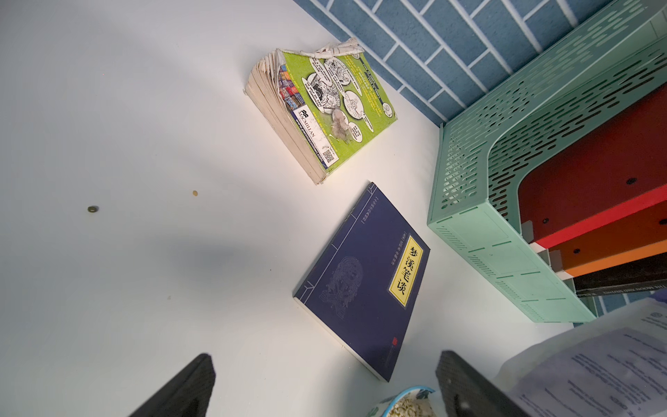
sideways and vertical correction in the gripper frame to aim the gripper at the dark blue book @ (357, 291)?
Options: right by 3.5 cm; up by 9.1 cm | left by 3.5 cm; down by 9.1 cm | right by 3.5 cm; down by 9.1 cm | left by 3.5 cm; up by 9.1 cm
right by 3.5 cm; down by 9.1 cm

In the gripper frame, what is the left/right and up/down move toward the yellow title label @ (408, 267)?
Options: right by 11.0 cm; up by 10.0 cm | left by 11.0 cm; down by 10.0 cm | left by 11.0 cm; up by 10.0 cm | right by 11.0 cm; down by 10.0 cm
right by 11.0 cm; down by 10.0 cm

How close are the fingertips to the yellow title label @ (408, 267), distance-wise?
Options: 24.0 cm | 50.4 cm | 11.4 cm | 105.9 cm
24.0 cm

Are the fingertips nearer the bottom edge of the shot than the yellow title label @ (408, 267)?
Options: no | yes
yes

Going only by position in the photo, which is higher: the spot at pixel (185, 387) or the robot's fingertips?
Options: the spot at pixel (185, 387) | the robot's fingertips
the robot's fingertips

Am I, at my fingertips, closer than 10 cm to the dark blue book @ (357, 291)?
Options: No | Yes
No

